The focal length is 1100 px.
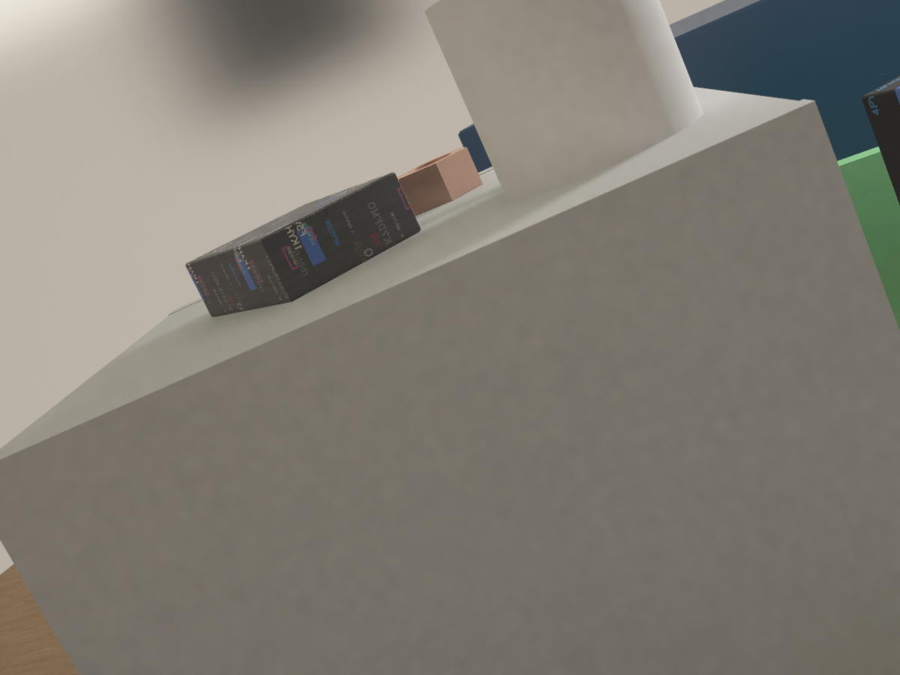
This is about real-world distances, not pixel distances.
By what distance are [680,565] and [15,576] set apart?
493.1 centimetres

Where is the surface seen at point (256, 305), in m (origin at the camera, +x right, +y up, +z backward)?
(-0.084, 0.014, -0.479)

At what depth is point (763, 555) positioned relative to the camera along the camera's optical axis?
0.39 meters

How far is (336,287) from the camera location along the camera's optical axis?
0.43 meters

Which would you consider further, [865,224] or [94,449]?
[865,224]

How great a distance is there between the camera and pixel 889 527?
384 mm

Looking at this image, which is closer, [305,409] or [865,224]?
[305,409]

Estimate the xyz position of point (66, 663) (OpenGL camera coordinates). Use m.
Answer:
(-1.217, -1.034, -3.491)

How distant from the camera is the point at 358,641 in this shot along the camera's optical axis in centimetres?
40.2

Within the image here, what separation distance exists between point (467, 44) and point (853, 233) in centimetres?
16.1

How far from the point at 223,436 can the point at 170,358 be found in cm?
8.1

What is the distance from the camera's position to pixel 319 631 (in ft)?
1.32

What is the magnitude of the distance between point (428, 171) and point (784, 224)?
22.8 centimetres

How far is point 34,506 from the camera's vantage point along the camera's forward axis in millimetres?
394

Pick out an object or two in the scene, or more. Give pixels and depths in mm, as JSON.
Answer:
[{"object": "nut", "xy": [439, 181], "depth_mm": 548}]

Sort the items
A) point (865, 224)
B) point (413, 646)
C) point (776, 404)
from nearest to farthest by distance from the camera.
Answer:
point (776, 404)
point (413, 646)
point (865, 224)

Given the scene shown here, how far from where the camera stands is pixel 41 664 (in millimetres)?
3579

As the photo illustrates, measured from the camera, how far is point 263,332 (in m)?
0.40
